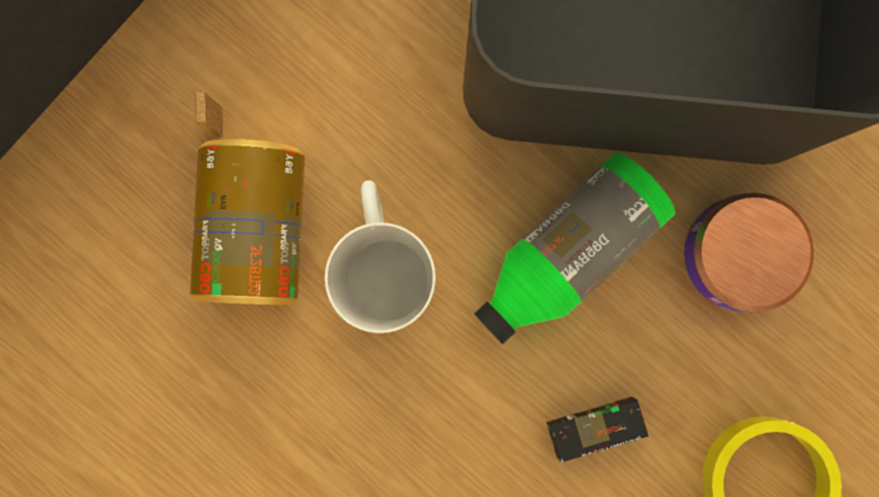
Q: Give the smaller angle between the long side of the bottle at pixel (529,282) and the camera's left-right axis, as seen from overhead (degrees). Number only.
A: 43
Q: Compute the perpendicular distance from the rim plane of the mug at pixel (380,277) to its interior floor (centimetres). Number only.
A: 8.8
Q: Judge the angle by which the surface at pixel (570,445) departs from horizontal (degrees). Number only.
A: 0
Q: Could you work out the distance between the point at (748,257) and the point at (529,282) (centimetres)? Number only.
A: 16.0
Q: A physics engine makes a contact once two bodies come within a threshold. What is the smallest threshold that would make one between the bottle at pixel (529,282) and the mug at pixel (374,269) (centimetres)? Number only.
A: 3.4
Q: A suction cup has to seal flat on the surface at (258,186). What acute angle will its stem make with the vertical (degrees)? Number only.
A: 21
